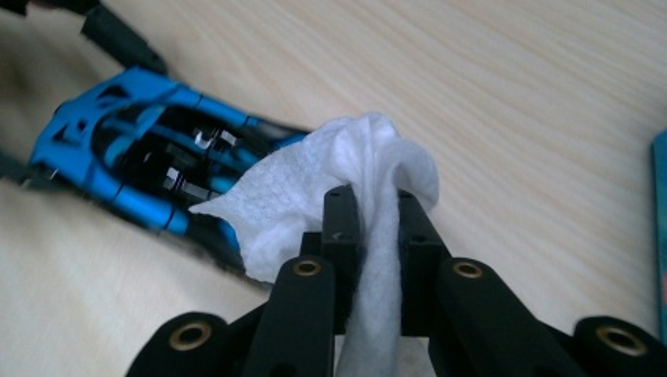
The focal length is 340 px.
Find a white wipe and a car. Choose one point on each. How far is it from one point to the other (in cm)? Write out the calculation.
White wipe: pixel (354, 153), depth ≈ 10.0 cm
Car: pixel (151, 146), depth ≈ 14.1 cm
Difference across the image ≈ 8.2 cm
Depth difference = 14.1 - 10.0 = 4.1 cm
Distance = √(difference across the image² + depth difference²) = √(8.2² + 4.1²) = 9.2 cm
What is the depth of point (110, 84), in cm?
16.3
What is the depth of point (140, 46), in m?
0.17
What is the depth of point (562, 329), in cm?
13.7
